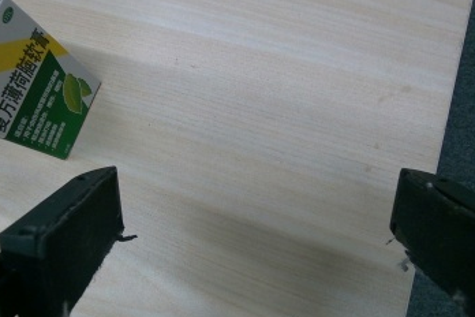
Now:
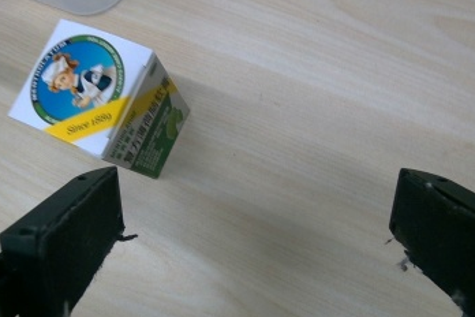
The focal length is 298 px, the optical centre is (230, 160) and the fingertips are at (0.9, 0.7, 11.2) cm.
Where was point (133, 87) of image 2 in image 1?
out of view
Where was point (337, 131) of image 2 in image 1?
[261, 88]
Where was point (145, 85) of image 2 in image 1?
out of view
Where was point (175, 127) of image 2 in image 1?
[80, 100]
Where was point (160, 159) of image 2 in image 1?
[63, 135]
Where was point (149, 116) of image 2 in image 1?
[22, 76]
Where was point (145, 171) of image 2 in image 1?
[39, 146]
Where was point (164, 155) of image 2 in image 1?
[70, 131]
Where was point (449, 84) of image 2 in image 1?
[379, 25]
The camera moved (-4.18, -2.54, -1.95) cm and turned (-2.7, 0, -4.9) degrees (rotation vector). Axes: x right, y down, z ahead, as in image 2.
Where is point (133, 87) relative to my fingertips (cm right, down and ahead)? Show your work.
Match in image 1: out of view, so can't triangulate
Depth ≈ 11.4 cm
Right of the camera = (x − centre x) × depth / focal length = (133 − 230) × 11.4 / 298 = -3.7 cm
Down from the camera = (y − centre y) × depth / focal length = (87 − 160) × 11.4 / 298 = -2.8 cm
Offset = (right, down, depth) − fingertips = (-3.7, -2.8, 11.4) − (0.9, 0.7, 11.2) = (-4.6, -3.5, 0.2) cm
Between the fingers? no
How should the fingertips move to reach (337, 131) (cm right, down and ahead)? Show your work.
Match in image 1: (261, 88)
Lens distortion: small
With the camera's turn undone = (261, 88) rotated by (2.7, 0, 4.9) degrees = (268, 76)
Shift in x = 268 − 337 = -69 px
Pixels from centre = 268 − 230 = 38 px
Depth = (focal length × move right − pixels from centre × move ahead) / shift = (298 × (-4.18) − 38 × (-1.95)) / (-69) = (-1245.64 − (-74.1)) / (-69) = -1171.54 / (-69) = 17.0 cm
Right of the camera = (x − centre x) × depth / focal length = (337 − 230) × 17.0 / 298 = 6.1 cm
Down from the camera = (y − centre y) × depth / focal length = (131 − 160) × 17.0 / 298 = -1.7 cm
Offset = (right, down, depth) − fingertips = (6.1, -1.7, 17.0) − (0.9, 0.7, 11.2) = (5.2, -2.4, 5.8) cm
Between the fingers? no
